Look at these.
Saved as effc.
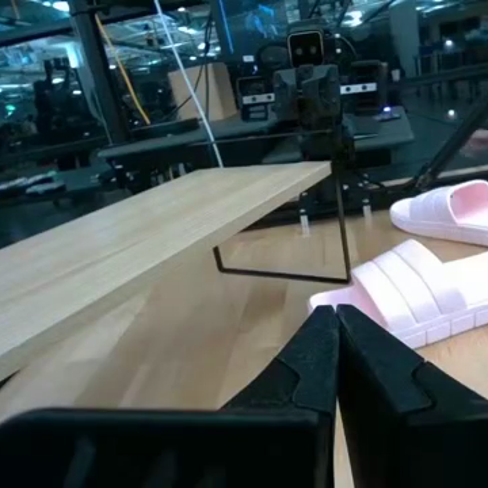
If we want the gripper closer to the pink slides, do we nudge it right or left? Right.
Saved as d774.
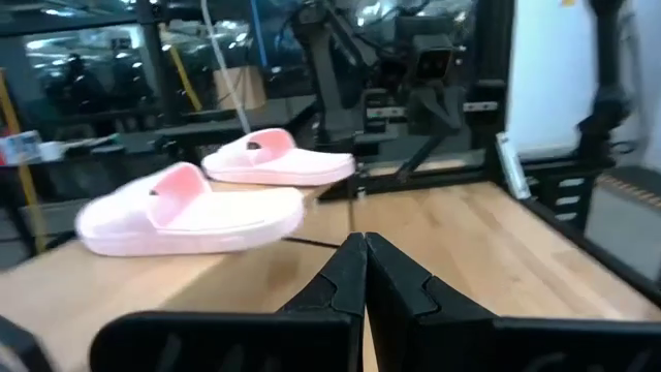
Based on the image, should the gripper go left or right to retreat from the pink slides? Right.
